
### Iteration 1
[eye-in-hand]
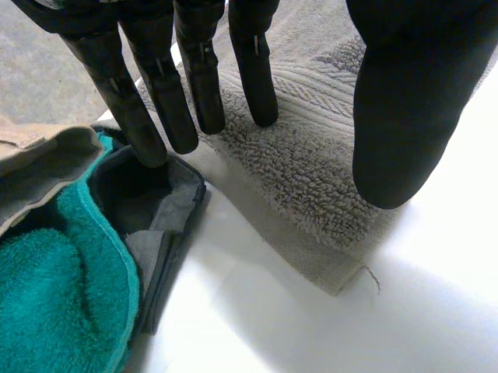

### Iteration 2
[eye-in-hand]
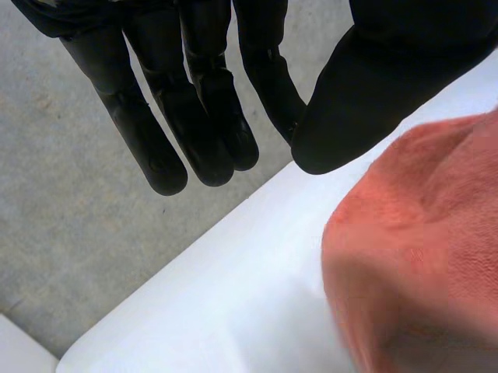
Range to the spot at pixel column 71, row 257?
625 millimeters
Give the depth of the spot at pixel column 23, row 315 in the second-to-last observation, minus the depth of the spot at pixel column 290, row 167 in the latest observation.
-588 millimeters
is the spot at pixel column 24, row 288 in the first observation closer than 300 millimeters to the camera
yes
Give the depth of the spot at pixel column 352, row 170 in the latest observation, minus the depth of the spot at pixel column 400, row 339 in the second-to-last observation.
402 millimeters
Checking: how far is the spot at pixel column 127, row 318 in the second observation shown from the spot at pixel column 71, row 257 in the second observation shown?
180 millimeters
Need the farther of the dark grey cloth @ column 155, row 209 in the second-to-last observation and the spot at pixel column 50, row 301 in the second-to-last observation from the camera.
the dark grey cloth @ column 155, row 209 in the second-to-last observation
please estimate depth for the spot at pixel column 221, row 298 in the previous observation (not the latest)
143 millimeters
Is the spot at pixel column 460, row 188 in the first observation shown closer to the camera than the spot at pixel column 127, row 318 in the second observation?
yes
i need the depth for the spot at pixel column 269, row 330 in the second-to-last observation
124 millimeters
